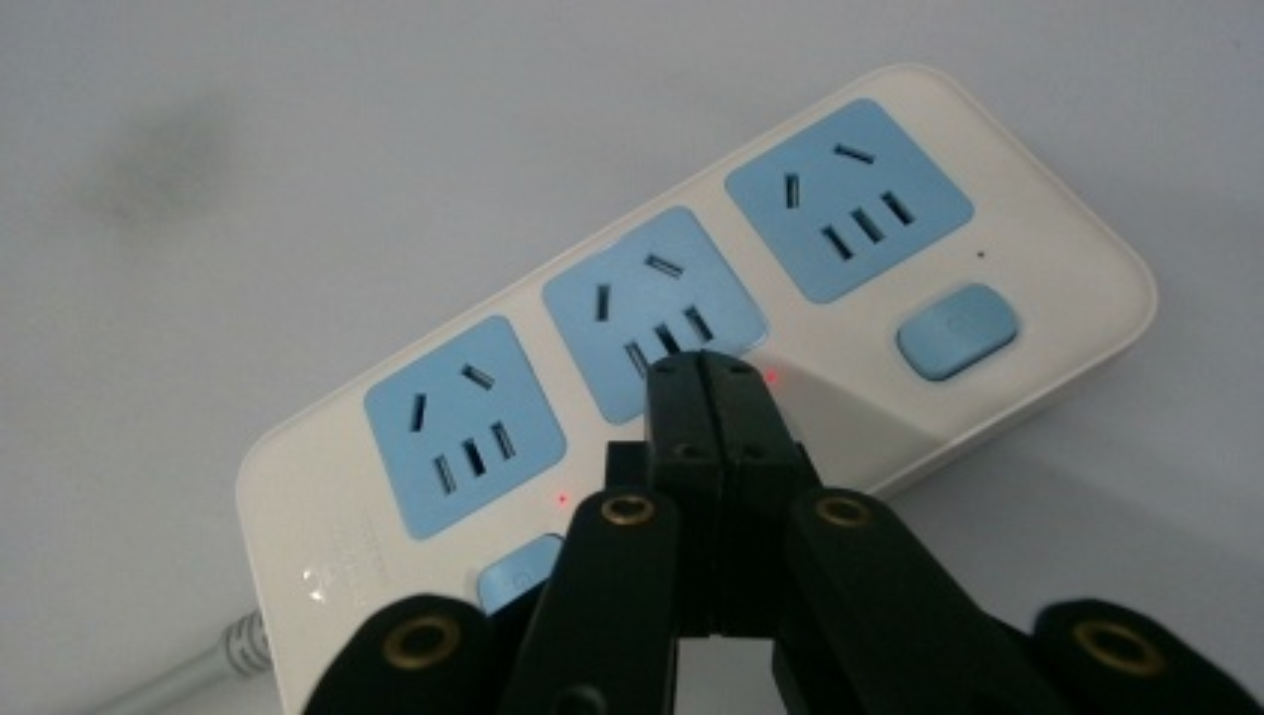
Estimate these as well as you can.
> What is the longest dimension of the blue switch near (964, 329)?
0.018 m.
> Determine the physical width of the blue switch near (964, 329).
0.011 m.
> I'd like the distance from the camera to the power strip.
0.114 m.
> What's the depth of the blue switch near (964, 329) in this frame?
0.106 m.
